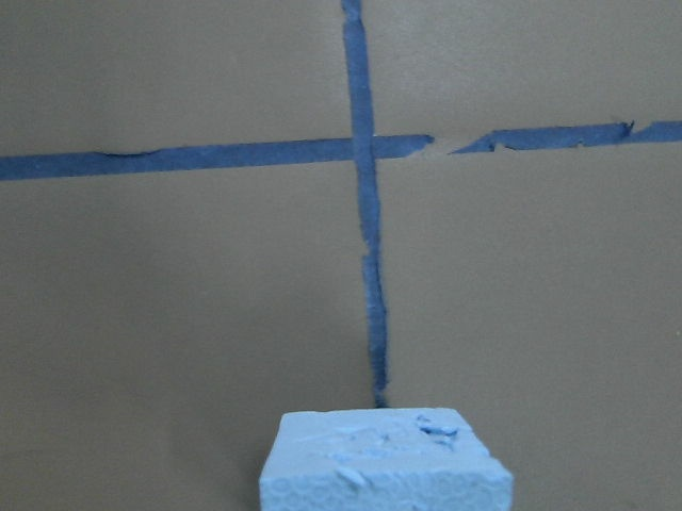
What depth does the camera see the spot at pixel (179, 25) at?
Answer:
~21.7 cm
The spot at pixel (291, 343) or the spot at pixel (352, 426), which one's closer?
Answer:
the spot at pixel (352, 426)
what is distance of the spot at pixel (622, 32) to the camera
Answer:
~23.8 cm
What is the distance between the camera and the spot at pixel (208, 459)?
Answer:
~20.3 cm
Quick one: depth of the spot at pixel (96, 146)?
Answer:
~20.8 cm
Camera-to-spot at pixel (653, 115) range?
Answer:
~23.6 cm
